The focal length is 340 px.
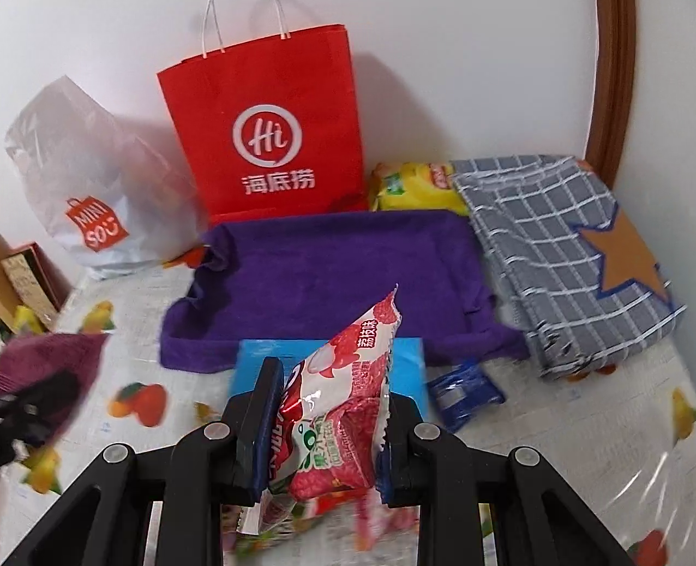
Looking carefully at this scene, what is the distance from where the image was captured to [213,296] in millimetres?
383

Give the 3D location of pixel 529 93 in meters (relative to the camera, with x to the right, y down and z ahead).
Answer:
(0.310, -0.313, 0.438)

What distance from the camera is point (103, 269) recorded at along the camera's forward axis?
1.432 feet

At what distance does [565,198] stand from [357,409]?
48.3cm

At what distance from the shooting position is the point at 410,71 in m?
0.422

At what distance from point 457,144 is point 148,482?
0.575m

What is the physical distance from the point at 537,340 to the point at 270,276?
0.319 m

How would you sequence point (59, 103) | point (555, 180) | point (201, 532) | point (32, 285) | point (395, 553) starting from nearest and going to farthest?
point (201, 532), point (395, 553), point (59, 103), point (555, 180), point (32, 285)

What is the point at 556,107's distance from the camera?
45.0 cm

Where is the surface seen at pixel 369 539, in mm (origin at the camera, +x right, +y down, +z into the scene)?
(19, 177, 183)

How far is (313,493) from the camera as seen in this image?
0.072 meters

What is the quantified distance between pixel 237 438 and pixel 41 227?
2.797 ft

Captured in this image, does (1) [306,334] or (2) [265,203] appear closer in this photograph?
(1) [306,334]

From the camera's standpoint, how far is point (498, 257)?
13.51 inches

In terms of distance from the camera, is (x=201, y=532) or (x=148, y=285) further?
(x=148, y=285)

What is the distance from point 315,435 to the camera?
7.9 cm

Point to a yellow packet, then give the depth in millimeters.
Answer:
(408, 184), 458 millimeters

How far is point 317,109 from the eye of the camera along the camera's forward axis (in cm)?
34.4

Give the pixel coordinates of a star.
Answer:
(628,254)
